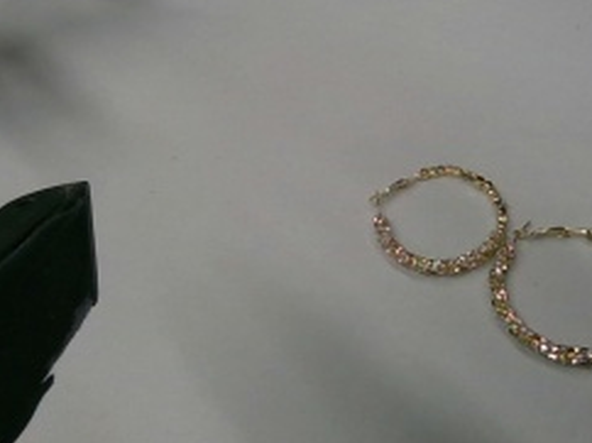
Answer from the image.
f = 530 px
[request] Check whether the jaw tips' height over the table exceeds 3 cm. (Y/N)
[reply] Y
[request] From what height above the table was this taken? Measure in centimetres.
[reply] 15.4 cm
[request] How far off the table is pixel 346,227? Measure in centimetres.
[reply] 0.0 cm
